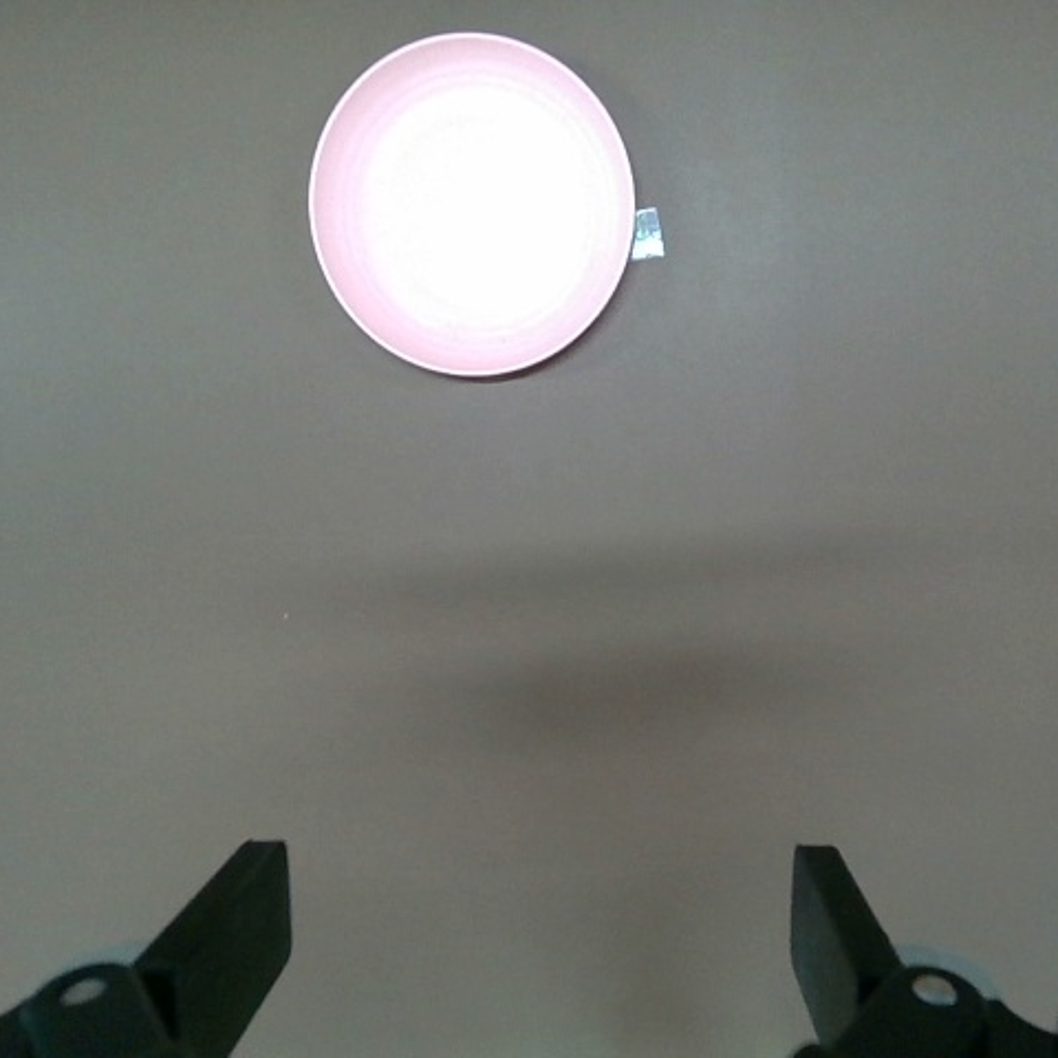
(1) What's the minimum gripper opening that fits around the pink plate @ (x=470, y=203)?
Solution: roughly 0.198 m
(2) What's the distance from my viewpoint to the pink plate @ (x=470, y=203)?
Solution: roughly 0.529 m
